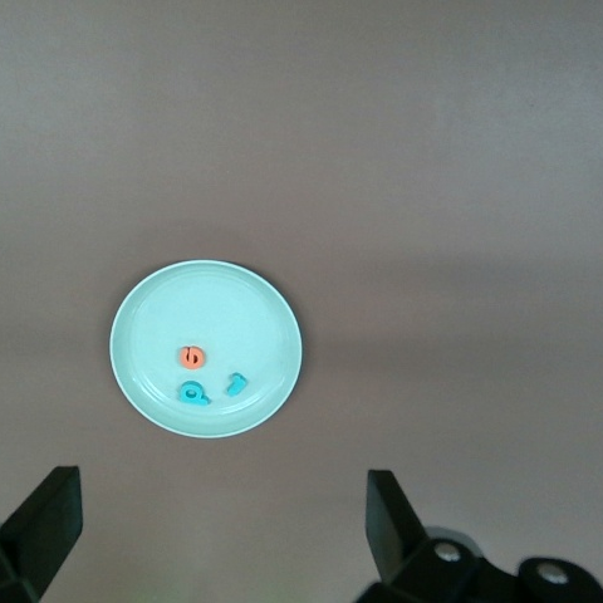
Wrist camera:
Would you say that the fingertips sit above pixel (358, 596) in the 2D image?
yes

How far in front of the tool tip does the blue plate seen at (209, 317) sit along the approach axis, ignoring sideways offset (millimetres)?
356 mm

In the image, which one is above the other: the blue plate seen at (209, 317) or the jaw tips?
the blue plate seen at (209, 317)

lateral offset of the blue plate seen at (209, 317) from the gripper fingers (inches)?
1.6 in left

